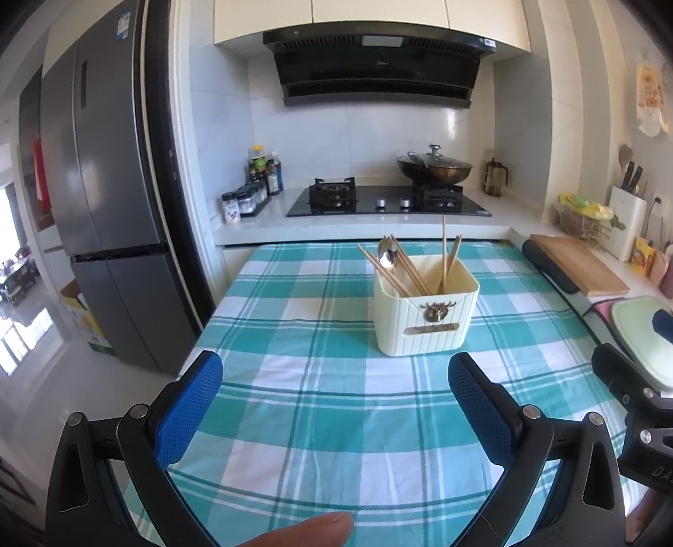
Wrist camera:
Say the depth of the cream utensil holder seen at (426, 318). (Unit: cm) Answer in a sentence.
The cream utensil holder seen at (426, 318) appears at a camera distance of 38.9 centimetres.
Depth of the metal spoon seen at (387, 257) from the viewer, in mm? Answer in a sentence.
Relative to the camera, the metal spoon seen at (387, 257) sits at a depth of 460 millimetres.
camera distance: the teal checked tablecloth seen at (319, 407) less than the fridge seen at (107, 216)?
yes
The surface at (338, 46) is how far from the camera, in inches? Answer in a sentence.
In camera coordinates, the surface at (338, 46) has a depth of 31.2 inches.
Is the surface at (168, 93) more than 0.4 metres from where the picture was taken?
yes
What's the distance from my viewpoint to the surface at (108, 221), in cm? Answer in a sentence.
From the lens, the surface at (108, 221) is about 77.1 centimetres away.
